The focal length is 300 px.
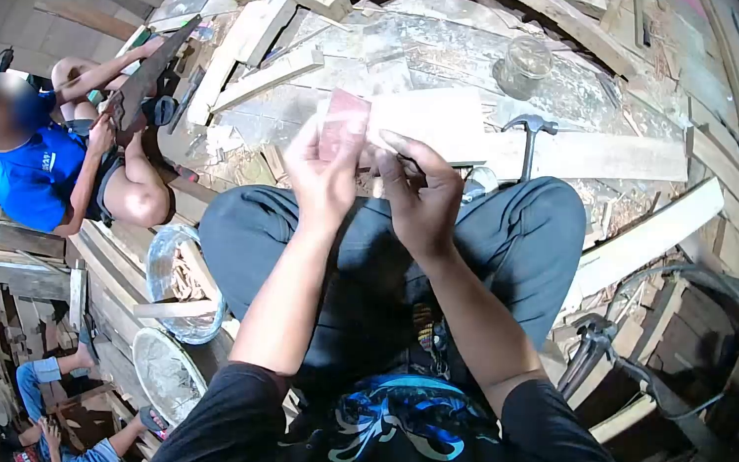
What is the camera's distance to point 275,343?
316mm

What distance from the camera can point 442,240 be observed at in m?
0.278

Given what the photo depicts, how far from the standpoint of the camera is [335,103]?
0.256 m

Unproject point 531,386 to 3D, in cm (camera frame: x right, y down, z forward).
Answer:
(18.5, 17.1, 27.2)

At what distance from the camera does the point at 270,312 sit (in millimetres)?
315

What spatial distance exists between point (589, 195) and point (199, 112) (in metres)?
1.127

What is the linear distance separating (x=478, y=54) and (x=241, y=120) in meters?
0.686

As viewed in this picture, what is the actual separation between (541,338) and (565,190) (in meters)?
0.229

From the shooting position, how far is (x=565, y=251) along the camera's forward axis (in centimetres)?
37.2

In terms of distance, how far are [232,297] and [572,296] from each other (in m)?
0.694

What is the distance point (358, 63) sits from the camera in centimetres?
71.5

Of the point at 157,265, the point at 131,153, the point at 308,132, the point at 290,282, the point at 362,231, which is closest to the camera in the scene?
the point at 308,132

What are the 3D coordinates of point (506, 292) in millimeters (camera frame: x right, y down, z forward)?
(198, 85, 398)

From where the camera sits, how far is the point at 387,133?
268 mm

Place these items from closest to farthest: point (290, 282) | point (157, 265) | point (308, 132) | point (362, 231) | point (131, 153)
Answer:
point (308, 132), point (290, 282), point (362, 231), point (157, 265), point (131, 153)

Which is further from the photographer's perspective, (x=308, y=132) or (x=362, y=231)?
(x=362, y=231)

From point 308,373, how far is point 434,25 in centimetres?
84.9

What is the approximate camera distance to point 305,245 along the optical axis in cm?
30.2

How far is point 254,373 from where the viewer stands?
30.8 centimetres

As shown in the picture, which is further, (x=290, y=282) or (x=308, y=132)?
(x=290, y=282)

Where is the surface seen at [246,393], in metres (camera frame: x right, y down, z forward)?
(-0.129, 0.170, 0.267)

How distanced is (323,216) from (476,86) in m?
0.554
